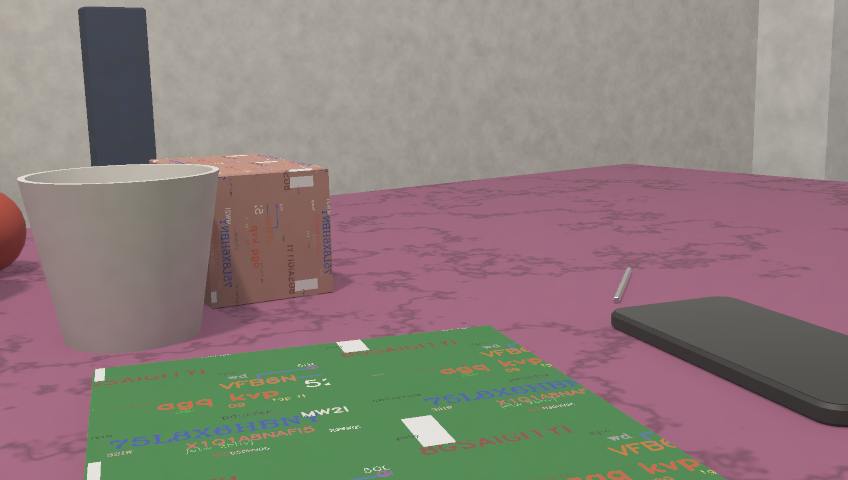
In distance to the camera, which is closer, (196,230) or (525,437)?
(525,437)

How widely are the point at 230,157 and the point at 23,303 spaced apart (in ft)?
0.514

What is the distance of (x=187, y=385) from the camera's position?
345 mm

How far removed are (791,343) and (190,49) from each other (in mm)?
2934

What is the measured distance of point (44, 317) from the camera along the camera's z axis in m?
0.490

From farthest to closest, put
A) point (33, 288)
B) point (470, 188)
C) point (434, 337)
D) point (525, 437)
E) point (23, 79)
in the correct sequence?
point (23, 79) > point (470, 188) > point (33, 288) > point (434, 337) > point (525, 437)

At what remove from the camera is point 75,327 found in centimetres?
42.2

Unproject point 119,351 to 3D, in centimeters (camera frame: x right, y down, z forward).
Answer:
(-14.0, 5.1, 42.2)

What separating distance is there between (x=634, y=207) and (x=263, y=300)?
1.430 feet

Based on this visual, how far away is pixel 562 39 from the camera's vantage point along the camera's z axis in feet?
12.411

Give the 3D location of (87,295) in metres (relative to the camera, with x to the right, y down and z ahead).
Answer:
(-0.152, 0.025, 0.413)

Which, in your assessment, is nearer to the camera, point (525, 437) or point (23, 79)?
point (525, 437)

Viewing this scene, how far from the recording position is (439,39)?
3516mm

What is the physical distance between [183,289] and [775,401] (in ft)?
0.859

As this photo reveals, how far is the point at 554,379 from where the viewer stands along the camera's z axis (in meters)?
0.342

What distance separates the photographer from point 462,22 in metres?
3.552

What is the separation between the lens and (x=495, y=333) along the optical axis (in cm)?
40.5
